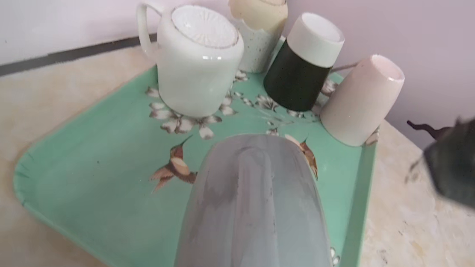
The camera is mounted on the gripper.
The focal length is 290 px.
Does the black mug surpass 10 cm in width? Yes or no?

No

